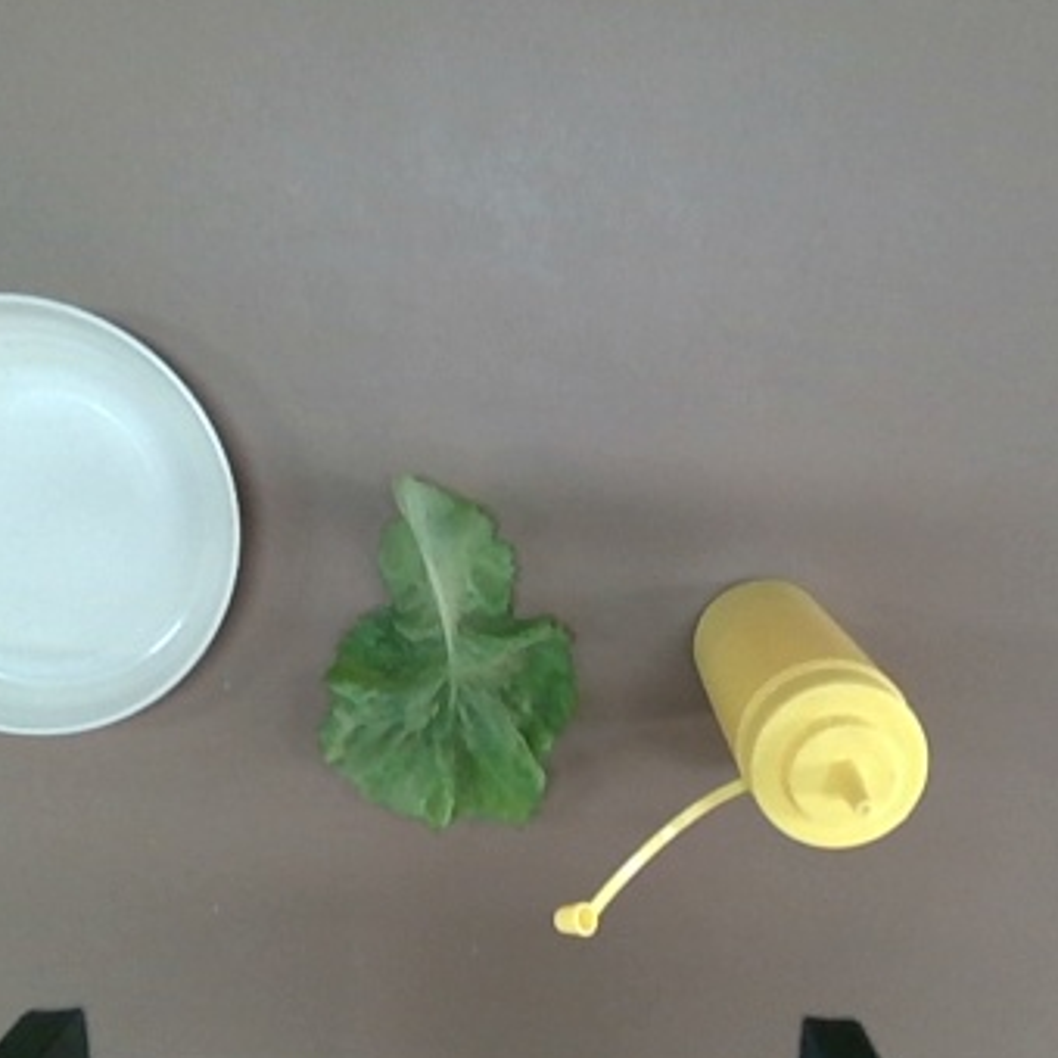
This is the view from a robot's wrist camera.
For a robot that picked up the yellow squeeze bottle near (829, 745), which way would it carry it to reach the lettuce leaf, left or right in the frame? left
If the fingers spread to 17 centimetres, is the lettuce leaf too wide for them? No.
